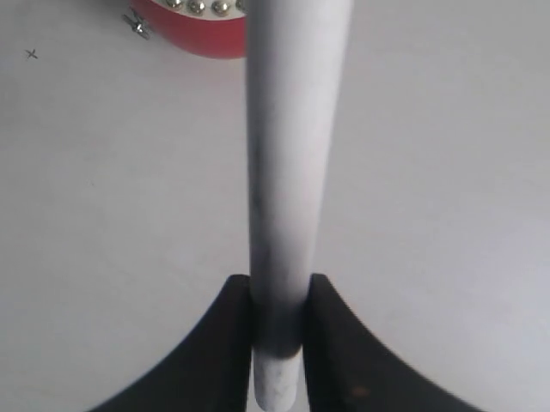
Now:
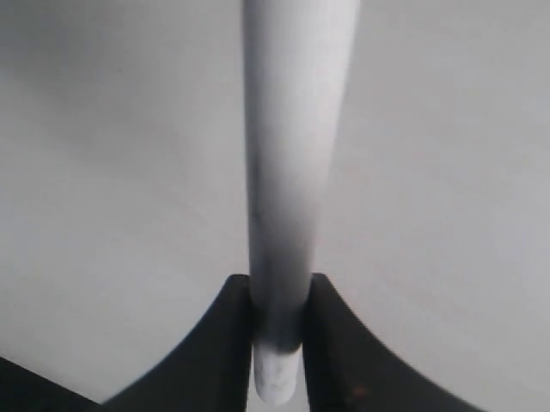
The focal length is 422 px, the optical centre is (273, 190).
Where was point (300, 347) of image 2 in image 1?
moved
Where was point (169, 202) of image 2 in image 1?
[121, 271]
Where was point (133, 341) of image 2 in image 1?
[76, 399]
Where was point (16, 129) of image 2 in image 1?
[18, 226]
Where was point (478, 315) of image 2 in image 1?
hidden
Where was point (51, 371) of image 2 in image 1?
out of view
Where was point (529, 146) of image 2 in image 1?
[326, 219]
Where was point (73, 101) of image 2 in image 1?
[65, 206]
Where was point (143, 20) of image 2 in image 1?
[120, 158]
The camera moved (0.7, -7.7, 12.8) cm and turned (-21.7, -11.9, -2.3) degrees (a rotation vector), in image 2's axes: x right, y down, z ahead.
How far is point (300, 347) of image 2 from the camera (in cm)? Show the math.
In image 1: it moved, so can't triangulate
Depth by eye ~ 11.2 cm
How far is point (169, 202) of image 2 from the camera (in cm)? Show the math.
In image 1: (121, 271)
Lens distortion: small
Corrected for the turn = (121, 271) rotated by (21.7, 11.9, 2.3) degrees = (215, 104)
Shift in y = 104 - 202 = -98 px
Pixels from centre = 104 - 190 = -86 px
Depth = (focal length * move down - pixels from centre * move ahead) / shift = (422 * (-7.7) - (-86) * 12.8) / (-98) = (-3249.4 - (-1100.8)) / (-98) = -2148.6 / (-98) = 21.9 cm
